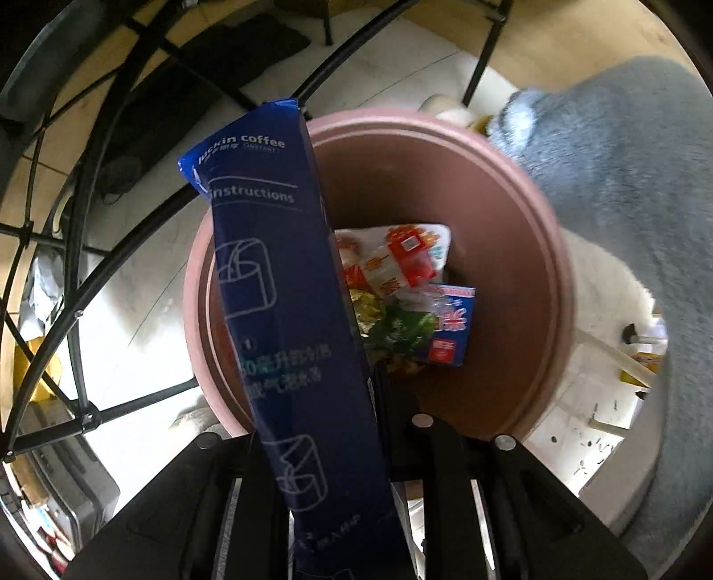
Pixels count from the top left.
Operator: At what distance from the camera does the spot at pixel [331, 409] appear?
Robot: ~2.2 in.
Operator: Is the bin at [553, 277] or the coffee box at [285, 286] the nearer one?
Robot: The coffee box.
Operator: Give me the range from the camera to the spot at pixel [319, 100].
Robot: ~19.9 in.
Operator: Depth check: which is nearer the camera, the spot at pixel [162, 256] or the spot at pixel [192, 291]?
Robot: The spot at pixel [192, 291].
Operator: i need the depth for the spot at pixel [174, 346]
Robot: ~19.5 in.
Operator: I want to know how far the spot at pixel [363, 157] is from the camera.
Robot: ~7.5 in.
